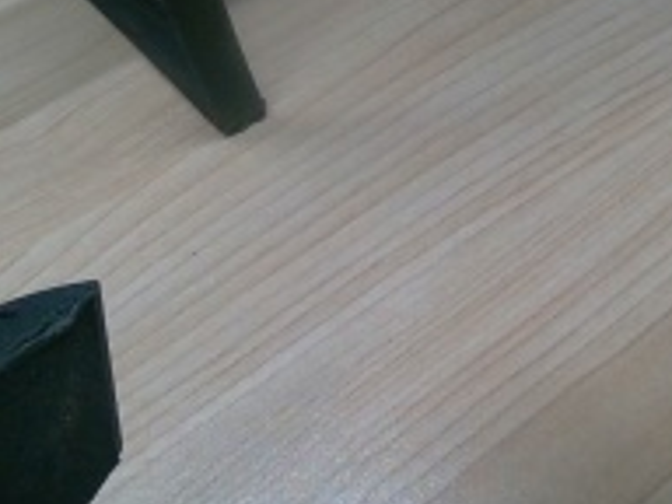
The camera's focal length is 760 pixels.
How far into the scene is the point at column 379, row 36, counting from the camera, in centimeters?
27.1 centimeters.

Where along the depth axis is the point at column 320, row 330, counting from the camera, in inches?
It's 7.4 inches away.

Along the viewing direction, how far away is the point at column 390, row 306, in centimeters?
About 18.7 centimeters from the camera.

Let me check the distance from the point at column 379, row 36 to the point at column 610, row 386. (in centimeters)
About 16.2 centimeters.

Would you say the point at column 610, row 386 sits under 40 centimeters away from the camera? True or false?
True.

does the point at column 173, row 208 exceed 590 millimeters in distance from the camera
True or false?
False.

